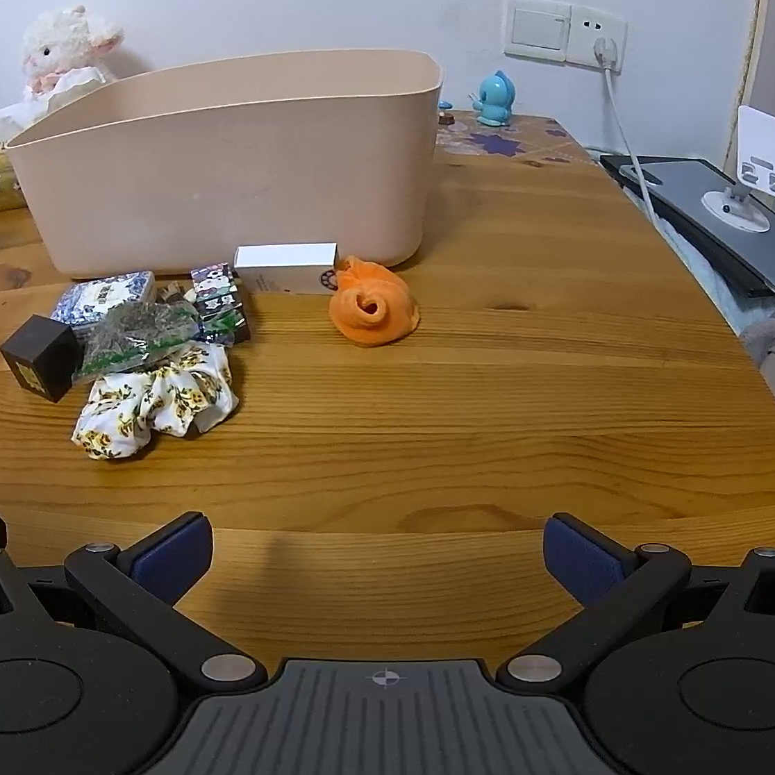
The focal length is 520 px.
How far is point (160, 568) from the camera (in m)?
0.10
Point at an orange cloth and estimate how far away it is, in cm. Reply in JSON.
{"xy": [374, 309], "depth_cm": 26.7}
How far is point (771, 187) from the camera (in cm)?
42.5
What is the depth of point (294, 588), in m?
0.18
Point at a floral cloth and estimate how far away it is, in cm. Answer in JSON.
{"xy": [189, 387], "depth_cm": 22.3}
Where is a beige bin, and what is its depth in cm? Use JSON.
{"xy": [162, 171], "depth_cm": 25.7}
